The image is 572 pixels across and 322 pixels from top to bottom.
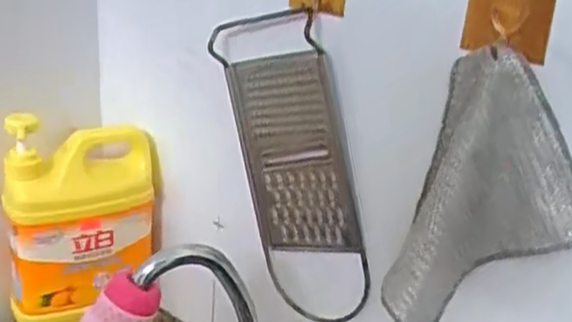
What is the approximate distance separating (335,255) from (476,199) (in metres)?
0.159

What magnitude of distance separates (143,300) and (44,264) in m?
0.211

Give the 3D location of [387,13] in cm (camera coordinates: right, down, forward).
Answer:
(8.2, -11.9, 56.1)

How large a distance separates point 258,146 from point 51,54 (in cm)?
19.6

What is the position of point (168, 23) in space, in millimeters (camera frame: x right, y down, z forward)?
(-106, -123, 623)

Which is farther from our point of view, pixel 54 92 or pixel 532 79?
pixel 54 92

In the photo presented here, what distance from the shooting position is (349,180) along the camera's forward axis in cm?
58.7

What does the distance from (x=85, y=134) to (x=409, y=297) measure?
13.65 inches

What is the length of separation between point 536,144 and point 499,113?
0.035m

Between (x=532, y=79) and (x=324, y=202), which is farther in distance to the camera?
(x=324, y=202)

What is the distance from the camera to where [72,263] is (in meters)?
0.680

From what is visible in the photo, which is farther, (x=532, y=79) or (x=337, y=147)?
(x=337, y=147)

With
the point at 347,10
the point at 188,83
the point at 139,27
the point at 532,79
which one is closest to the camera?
the point at 532,79

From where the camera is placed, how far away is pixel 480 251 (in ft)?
1.684

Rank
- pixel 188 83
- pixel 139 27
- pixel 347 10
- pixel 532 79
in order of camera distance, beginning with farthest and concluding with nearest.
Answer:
pixel 188 83 → pixel 139 27 → pixel 347 10 → pixel 532 79

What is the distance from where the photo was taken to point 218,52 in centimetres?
59.7

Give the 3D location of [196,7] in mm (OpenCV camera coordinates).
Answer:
(-78, -134, 607)

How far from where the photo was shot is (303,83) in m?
0.579

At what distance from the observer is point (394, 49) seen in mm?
581

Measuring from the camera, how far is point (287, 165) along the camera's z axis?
0.614m

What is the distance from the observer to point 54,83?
634 millimetres

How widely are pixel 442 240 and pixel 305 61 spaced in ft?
0.620

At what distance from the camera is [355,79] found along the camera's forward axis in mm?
589
